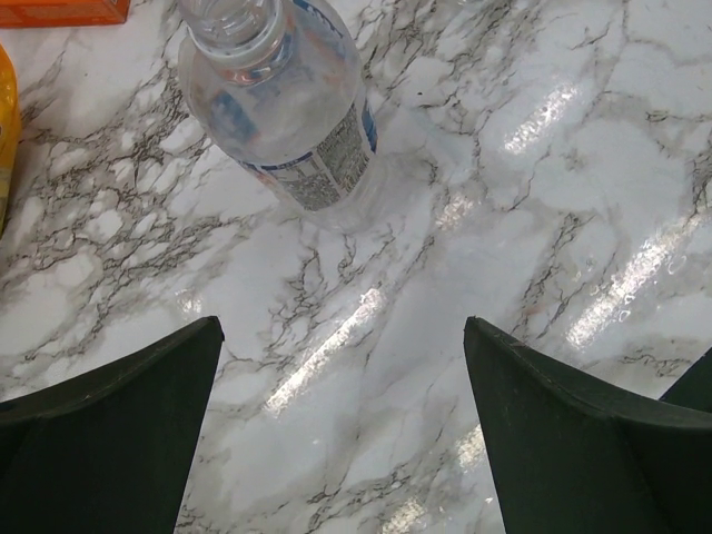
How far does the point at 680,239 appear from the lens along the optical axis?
0.278 m

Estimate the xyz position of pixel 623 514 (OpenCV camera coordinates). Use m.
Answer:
(0.040, 0.036, 0.065)

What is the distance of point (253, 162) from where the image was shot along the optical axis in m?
0.168

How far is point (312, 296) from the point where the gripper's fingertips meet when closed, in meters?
0.161

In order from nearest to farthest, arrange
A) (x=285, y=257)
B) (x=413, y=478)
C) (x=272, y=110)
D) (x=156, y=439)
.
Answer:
1. (x=156, y=439)
2. (x=272, y=110)
3. (x=413, y=478)
4. (x=285, y=257)

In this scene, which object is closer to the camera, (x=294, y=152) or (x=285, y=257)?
(x=294, y=152)

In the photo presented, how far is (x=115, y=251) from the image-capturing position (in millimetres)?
334

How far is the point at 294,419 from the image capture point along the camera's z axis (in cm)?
29.9

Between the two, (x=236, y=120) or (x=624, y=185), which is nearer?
(x=236, y=120)

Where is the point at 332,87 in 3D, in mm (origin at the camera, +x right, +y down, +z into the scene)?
(-10, -67, 158)

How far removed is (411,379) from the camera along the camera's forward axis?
0.955 ft

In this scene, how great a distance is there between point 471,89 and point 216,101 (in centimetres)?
21.8

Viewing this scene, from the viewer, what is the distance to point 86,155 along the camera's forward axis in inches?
13.73

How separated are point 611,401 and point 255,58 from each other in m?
0.133

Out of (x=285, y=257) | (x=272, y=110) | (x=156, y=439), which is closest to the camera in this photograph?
(x=156, y=439)

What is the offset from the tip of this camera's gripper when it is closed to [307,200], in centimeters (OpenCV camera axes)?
(-1.9, -5.4, 6.5)

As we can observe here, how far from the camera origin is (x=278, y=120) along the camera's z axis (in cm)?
15.4

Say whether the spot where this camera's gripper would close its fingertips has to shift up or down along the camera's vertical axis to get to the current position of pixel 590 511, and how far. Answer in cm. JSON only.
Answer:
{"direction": "down", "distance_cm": 2.1}

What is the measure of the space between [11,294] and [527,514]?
401mm

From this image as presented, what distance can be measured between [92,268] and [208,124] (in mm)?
237

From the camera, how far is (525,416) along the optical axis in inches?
3.81

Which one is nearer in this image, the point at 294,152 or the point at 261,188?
the point at 294,152

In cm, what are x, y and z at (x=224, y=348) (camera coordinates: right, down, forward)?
(-9.7, 5.5, 31.2)

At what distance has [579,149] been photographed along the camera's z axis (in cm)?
29.4

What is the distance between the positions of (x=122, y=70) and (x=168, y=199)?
121mm

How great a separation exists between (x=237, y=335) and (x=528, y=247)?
21.1 cm

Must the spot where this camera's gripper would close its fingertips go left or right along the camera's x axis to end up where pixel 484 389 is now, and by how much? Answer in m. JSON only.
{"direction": "right", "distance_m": 0.043}
